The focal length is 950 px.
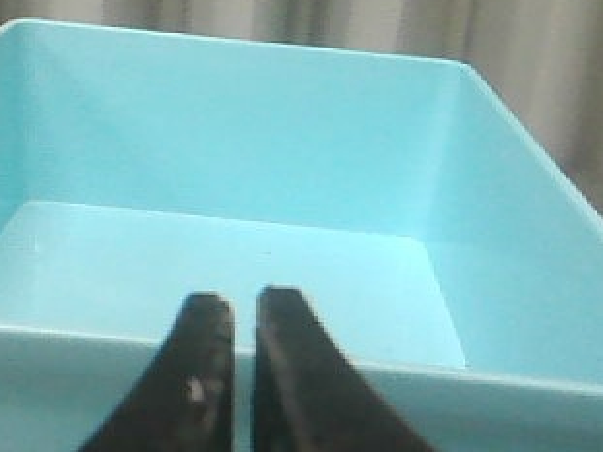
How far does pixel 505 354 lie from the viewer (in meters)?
0.36

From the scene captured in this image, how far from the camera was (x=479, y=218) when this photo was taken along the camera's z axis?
417 millimetres

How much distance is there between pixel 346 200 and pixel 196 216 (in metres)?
0.08

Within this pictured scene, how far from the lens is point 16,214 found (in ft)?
1.61

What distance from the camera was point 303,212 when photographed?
51.8 cm

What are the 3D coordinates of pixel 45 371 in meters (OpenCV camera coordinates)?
(-0.054, 0.031, 0.203)

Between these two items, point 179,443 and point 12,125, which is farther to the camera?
point 12,125

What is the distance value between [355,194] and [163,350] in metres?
0.42

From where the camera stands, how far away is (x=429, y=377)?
0.674ft

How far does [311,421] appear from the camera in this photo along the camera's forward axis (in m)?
0.08

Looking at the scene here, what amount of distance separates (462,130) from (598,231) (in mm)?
184

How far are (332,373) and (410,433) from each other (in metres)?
0.01

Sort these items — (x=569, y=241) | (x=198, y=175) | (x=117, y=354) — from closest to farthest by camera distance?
(x=117, y=354) < (x=569, y=241) < (x=198, y=175)

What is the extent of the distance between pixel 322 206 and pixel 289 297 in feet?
1.33

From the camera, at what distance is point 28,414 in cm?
20.9

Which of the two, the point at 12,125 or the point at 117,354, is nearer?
the point at 117,354

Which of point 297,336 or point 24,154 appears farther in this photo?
point 24,154

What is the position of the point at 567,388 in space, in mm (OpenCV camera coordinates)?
(55, 33, 207)

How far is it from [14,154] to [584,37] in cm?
40.3

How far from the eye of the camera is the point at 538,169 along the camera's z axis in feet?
1.15

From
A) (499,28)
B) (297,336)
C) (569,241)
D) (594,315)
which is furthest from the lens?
(499,28)

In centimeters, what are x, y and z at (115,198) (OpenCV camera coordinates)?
(-10.1, -1.4, 51.2)

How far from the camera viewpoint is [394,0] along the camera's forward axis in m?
0.65
